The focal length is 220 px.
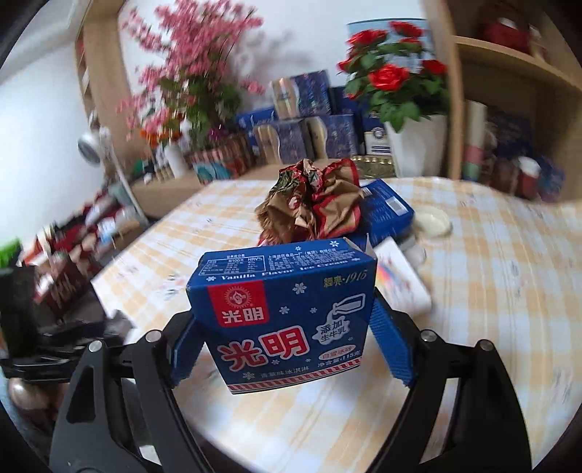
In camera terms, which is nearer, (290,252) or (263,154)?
(290,252)

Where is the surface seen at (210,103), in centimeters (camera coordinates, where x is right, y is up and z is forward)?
(-39.2, 63.0, 90.6)

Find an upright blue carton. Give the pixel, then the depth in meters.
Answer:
[284,320], 0.096 meters

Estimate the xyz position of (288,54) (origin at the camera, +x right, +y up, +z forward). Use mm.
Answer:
(-12, 748, 717)

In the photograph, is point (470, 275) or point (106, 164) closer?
point (470, 275)

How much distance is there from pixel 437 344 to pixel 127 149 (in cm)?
218.4

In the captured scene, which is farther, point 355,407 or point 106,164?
point 106,164

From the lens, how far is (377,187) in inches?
14.43

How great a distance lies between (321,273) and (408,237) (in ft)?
0.90

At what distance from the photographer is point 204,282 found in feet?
0.28

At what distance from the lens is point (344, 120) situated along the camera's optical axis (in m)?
0.66

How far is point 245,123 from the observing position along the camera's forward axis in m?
0.93

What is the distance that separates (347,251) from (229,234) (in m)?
0.38

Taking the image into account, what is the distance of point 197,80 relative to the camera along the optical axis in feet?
2.50

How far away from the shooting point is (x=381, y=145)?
0.70 metres

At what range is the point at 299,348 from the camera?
0.10 metres

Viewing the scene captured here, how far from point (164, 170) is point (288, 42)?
1.01 meters

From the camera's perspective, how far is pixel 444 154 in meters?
0.44
